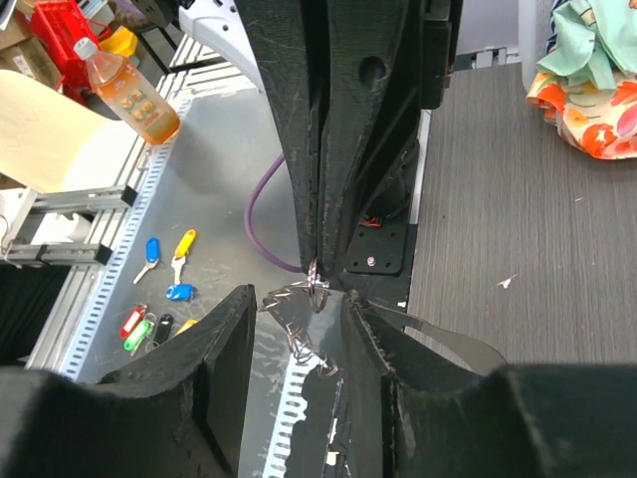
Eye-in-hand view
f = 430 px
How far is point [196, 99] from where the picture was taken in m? ~0.83 meters.
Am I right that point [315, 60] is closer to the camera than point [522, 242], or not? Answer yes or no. Yes.
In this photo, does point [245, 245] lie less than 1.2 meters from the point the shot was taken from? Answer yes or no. Yes.
